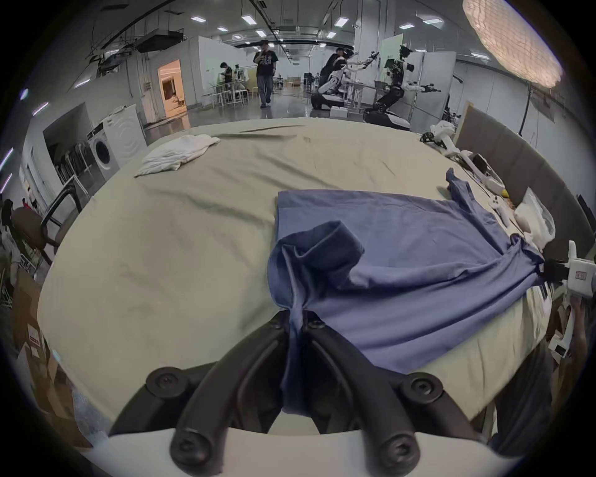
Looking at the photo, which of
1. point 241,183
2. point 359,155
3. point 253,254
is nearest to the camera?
point 253,254

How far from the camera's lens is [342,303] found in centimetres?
16.7

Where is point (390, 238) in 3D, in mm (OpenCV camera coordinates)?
(131, -1, 227)

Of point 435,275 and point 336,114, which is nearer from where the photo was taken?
point 435,275

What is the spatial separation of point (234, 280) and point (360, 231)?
18.2 centimetres

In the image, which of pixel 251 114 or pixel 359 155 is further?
pixel 251 114

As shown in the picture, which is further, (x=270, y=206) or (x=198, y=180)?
(x=198, y=180)

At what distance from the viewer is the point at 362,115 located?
293.9cm

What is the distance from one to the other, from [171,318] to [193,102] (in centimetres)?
743.4

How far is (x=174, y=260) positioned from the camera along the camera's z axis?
0.715 ft

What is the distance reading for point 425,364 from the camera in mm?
123

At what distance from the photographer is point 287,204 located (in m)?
0.286

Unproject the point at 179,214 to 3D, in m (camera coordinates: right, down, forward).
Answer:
(-0.221, -0.046, 0.279)

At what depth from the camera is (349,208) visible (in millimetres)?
273

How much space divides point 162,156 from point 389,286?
2.227ft

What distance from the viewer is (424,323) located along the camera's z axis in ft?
0.483

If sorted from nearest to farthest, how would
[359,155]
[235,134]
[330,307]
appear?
[330,307] → [359,155] → [235,134]

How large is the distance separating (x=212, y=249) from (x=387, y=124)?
2742 mm

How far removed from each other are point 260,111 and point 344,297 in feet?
13.411

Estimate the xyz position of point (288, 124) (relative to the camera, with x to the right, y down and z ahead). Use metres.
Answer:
(-0.043, -0.488, 0.645)

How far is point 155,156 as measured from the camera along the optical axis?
16.77 inches

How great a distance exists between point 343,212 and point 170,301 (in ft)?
0.916

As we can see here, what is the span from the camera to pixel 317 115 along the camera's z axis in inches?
108.97
